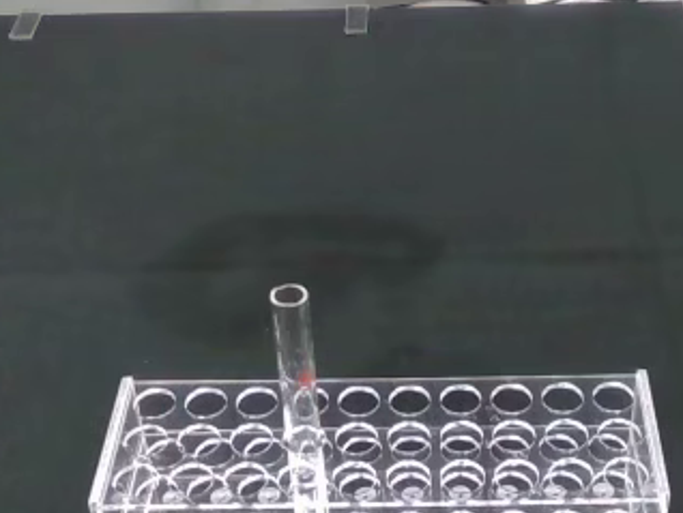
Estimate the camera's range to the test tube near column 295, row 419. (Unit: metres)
About 0.576 m.
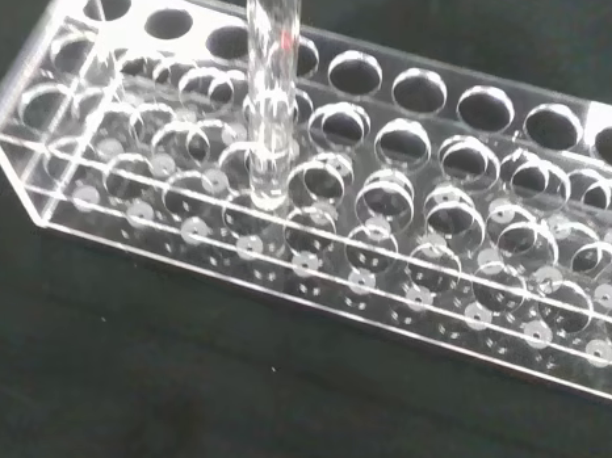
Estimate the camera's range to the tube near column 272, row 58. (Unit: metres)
About 0.244 m.
